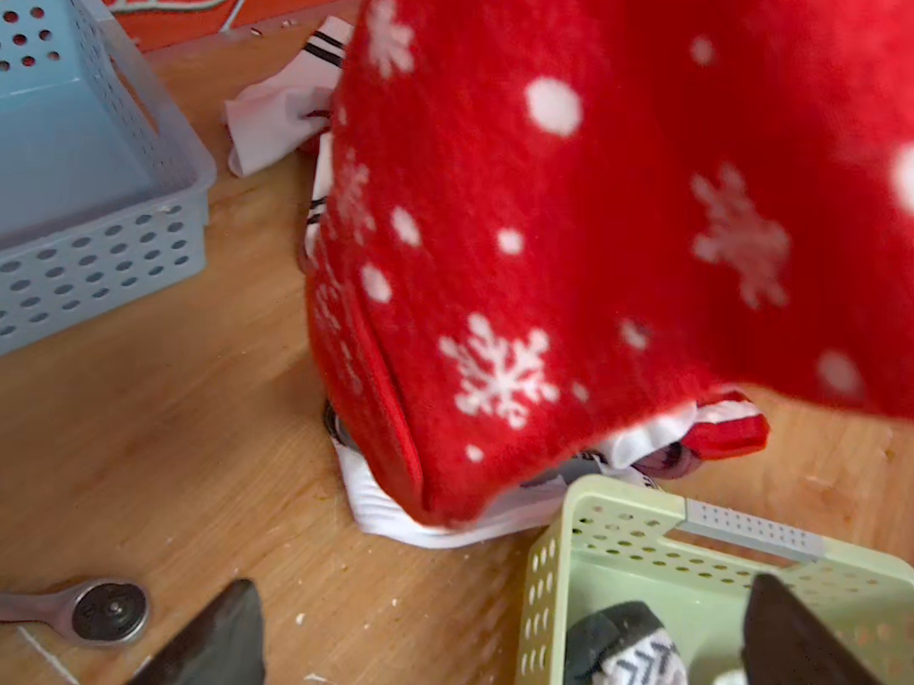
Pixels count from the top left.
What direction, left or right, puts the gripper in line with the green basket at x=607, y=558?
For the green basket at x=607, y=558, it's right.
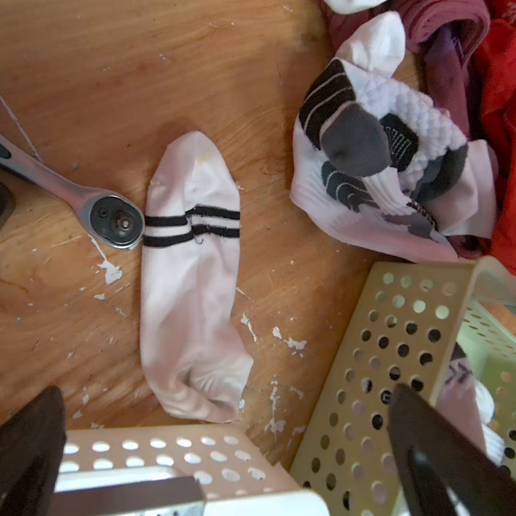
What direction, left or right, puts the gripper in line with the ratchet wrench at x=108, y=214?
For the ratchet wrench at x=108, y=214, it's left.
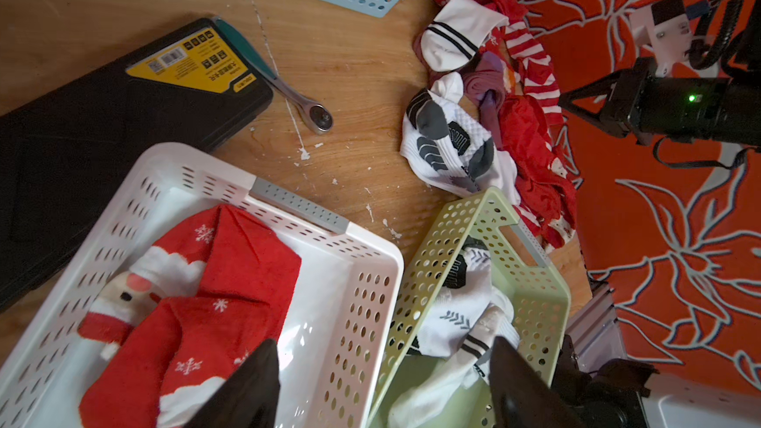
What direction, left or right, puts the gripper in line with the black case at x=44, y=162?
For the black case at x=44, y=162, it's left.
